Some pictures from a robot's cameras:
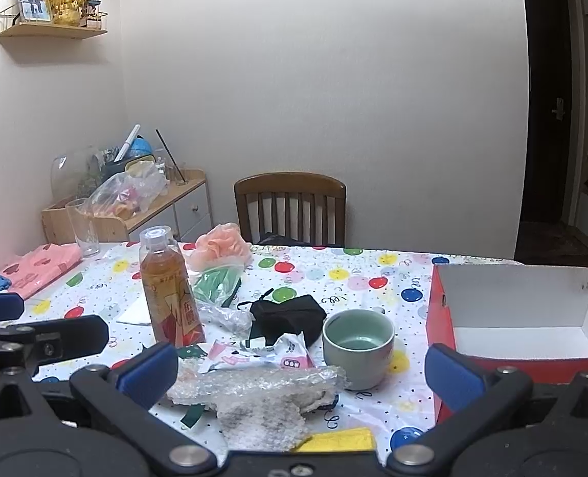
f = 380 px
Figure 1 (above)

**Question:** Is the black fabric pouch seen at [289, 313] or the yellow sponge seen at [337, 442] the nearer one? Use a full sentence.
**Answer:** When the black fabric pouch seen at [289, 313] and the yellow sponge seen at [337, 442] are compared by distance to the camera, the closer is the yellow sponge.

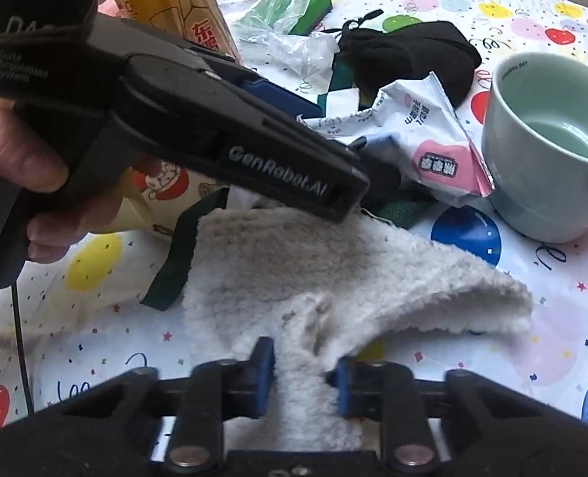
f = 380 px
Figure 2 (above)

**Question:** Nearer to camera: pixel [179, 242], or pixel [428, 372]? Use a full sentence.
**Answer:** From the camera's viewpoint, the closer of pixel [179, 242] and pixel [428, 372] is pixel [428, 372].

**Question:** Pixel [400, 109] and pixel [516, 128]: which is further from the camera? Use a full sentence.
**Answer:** Of pixel [400, 109] and pixel [516, 128], the more distant from the viewpoint is pixel [400, 109].

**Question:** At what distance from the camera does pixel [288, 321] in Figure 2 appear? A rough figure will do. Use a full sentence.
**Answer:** The distance from the camera to pixel [288, 321] in Figure 2 is 0.13 meters.

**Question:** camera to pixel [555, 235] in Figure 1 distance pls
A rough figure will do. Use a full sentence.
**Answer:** Seen from the camera, pixel [555, 235] in Figure 1 lies at a depth of 2.55 meters.

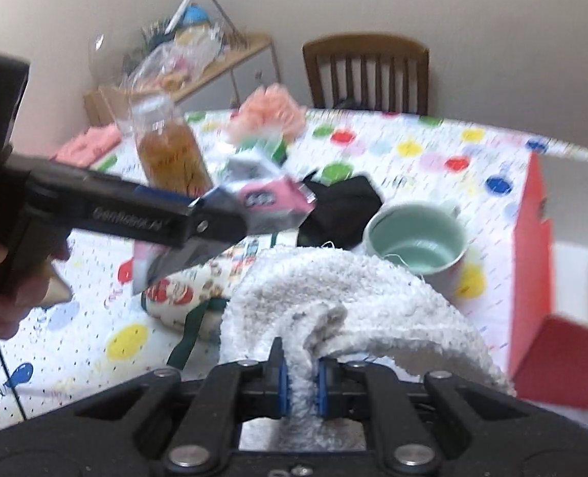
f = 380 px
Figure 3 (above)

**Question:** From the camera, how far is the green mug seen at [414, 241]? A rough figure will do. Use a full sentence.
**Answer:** The green mug seen at [414, 241] lies at roughly 0.34 meters from the camera.

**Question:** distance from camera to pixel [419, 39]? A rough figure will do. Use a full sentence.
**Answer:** From where the picture was taken, pixel [419, 39] is about 1.07 meters away.

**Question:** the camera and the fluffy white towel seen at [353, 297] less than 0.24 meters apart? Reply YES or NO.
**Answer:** YES.

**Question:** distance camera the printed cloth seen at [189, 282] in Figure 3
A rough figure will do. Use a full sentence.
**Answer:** The range from the camera to the printed cloth seen at [189, 282] in Figure 3 is 0.36 meters.

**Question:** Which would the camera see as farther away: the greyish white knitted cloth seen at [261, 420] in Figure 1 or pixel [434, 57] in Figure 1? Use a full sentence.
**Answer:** Between the greyish white knitted cloth seen at [261, 420] in Figure 1 and pixel [434, 57] in Figure 1, the more distant from the lens is pixel [434, 57] in Figure 1.

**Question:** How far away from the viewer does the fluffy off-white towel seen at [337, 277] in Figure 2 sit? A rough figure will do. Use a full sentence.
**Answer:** The range from the camera to the fluffy off-white towel seen at [337, 277] in Figure 2 is 0.14 meters.

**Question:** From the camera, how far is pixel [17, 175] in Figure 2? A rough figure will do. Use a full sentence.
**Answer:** The range from the camera to pixel [17, 175] in Figure 2 is 0.10 meters.

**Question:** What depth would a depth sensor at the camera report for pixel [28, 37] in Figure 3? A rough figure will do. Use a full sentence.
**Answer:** The z-distance from the camera to pixel [28, 37] in Figure 3 is 0.74 meters.

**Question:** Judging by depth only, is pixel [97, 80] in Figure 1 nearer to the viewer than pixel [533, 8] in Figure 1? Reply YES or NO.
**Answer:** YES.

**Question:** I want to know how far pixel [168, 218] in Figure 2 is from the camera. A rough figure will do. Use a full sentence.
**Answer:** Seen from the camera, pixel [168, 218] in Figure 2 lies at a depth of 0.21 meters.

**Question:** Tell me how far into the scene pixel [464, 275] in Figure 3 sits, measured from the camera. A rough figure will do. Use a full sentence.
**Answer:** The estimated depth of pixel [464, 275] in Figure 3 from the camera is 0.35 meters.

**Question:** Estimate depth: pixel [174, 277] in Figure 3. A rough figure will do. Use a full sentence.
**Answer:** Looking through the camera, pixel [174, 277] in Figure 3 is about 0.36 meters away.

